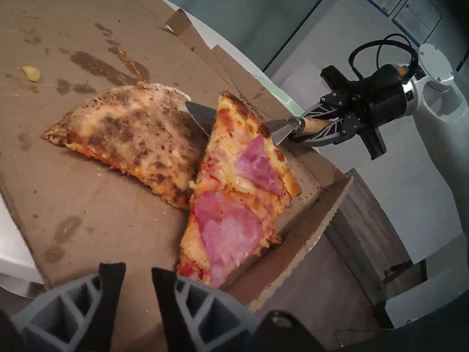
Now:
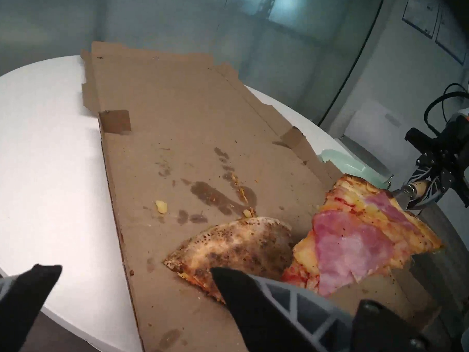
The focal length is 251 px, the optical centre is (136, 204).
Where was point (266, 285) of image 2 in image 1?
on the gripper
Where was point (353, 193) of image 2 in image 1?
moved
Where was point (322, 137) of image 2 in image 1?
[254, 69]
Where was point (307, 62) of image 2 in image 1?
[251, 11]
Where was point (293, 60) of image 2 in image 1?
[238, 5]
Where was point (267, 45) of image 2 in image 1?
out of view
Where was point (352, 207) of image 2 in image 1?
moved
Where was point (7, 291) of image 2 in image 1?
on the gripper
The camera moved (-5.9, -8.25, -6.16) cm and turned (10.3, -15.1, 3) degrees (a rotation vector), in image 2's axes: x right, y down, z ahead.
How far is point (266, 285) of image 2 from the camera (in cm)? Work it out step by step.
In image 1: it moves with the camera, so can't triangulate
Depth by eye ≈ 8.4 cm
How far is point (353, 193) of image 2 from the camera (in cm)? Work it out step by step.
In image 1: it moved, so can't triangulate
Depth by eye ≈ 19.3 cm
